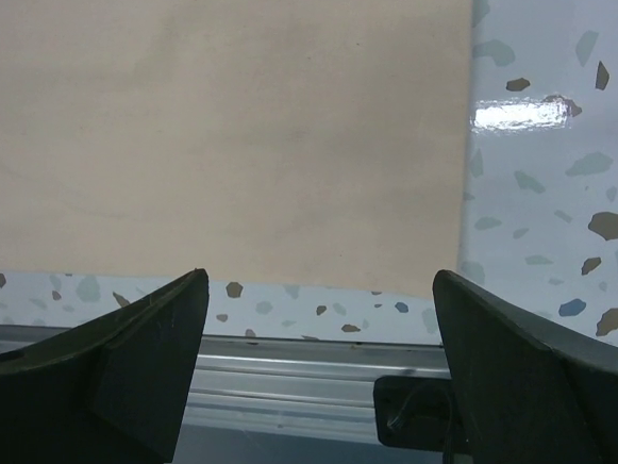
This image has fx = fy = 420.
Operator: Give the depth of the point at (371, 286) relative to the camera. Report lengths in centimetres.
Robot: 27.1 cm
Operator: The point at (290, 96) further away than the point at (43, 188)? Write 1 for yes and 0 for no.
Robot: 0
Operator: farther from camera: the point at (396, 121) than the point at (309, 209)? Write 1 for yes and 0 for no.
Robot: 0
